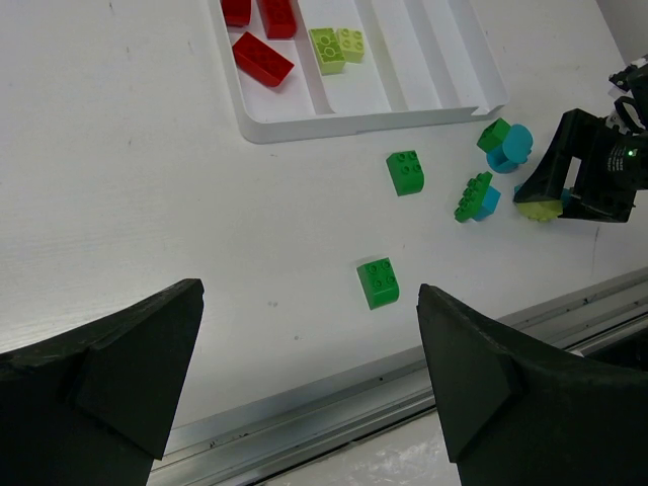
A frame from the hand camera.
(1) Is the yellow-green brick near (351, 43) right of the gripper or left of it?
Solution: right
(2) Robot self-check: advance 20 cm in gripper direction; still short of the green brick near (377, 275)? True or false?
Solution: False.
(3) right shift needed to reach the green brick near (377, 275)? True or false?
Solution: True.
